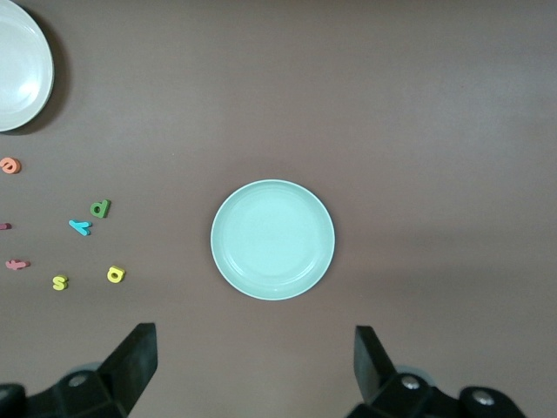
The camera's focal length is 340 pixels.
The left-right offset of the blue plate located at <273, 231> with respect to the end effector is 0.3 cm to the right.
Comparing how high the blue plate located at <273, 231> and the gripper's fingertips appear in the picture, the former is higher.
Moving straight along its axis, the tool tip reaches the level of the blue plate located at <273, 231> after 39.4 cm.
